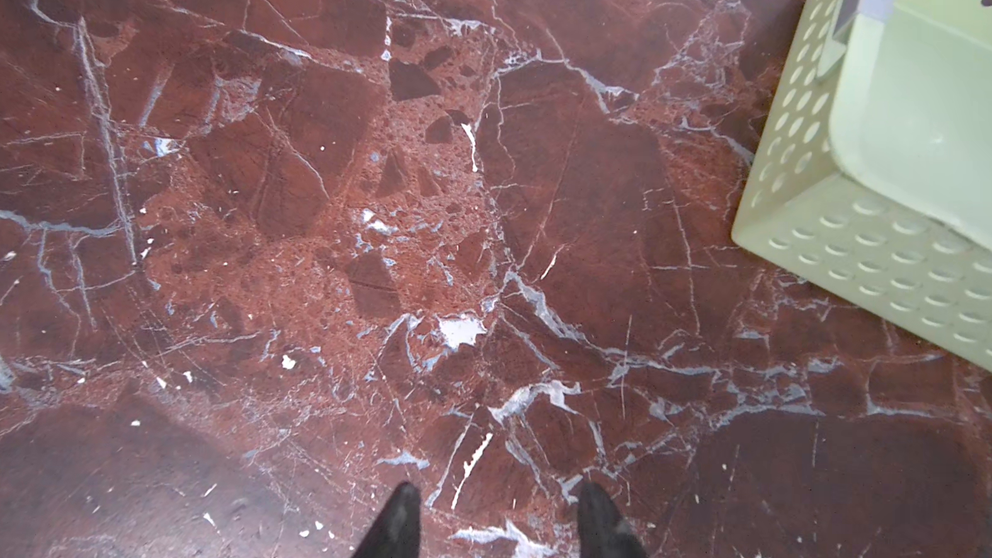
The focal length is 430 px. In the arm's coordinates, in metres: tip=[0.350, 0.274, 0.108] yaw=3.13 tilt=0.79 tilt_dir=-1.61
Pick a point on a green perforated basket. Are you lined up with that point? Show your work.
Green perforated basket: pixel (940, 229)
Going straight down, the gripper lands at: (482, 459)
Error right in the picture ≈ 0.153 m
Error up in the picture ≈ 0.073 m
Picture right, in the arm's axes = (cos(yaw), sin(yaw)) = (cos(3.13), sin(3.13)) = (-1.000, 0.012)
Picture up, in the arm's axes = (-sin(yaw), cos(yaw)) = (-0.012, -1.000)
Move = error right * picture right + error up * picture up = 0.153 * (-1.000, 0.012) + 0.073 * (-0.012, -1.000) = (-0.154, -0.071) m
Goal = tip + move = (0.350, 0.274) + (-0.154, -0.071) = (0.196, 0.203) m
Distance to move = sqrt((-0.154)^2 + (-0.071)^2) = 0.170 m
Lined up (within 0.02 m)? 0.170 >= 0.02, so no
